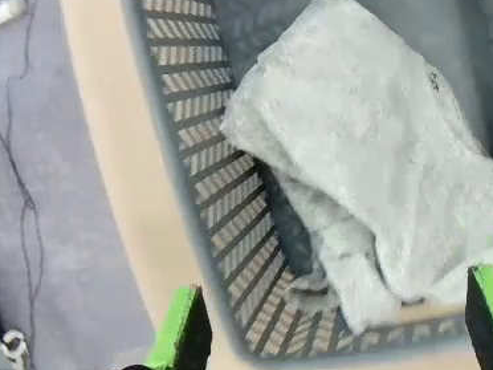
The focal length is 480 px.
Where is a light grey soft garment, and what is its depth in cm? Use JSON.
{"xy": [400, 199], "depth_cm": 28.9}
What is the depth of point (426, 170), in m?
0.303
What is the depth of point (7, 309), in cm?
162.7
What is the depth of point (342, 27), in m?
0.310
